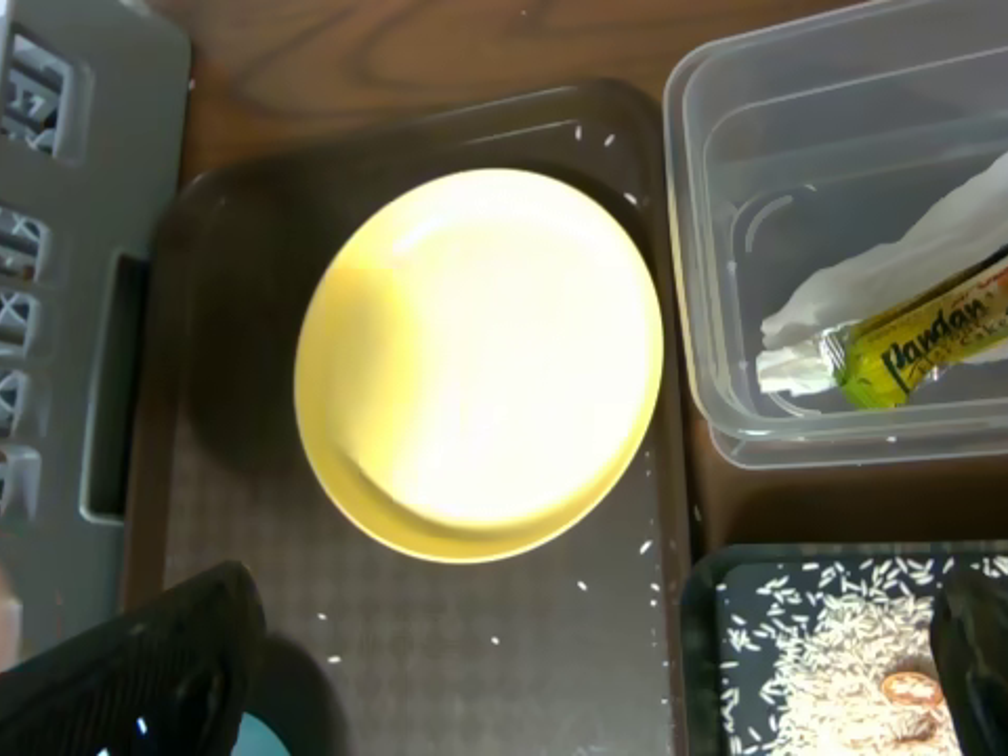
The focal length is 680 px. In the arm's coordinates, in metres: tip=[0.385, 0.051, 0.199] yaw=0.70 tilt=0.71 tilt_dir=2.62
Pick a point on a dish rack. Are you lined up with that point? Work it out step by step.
Dish rack: pixel (55, 91)
Going straight down, the gripper lands at: (728, 564)
Offset right in the picture ~ -0.338 m
Offset up in the picture ~ 0.243 m
Picture right, in the arm's axes = (cos(yaw), sin(yaw)) = (cos(0.70), sin(0.70)) = (0.765, 0.644)
Picture up, in the arm's axes = (-sin(yaw), cos(yaw)) = (-0.644, 0.765)
Move = offset right * picture right + offset up * picture up = -0.338 * (0.765, 0.644) + 0.243 * (-0.644, 0.765) = (-0.415, -0.032) m
Goal = tip + move = (0.385, 0.051) + (-0.415, -0.032) = (-0.030, 0.019) m
Distance to move = sqrt((-0.415)**2 + (-0.032)**2) = 0.416 m
Lined up (within 0.02 m)? 0.416 >= 0.02, so no
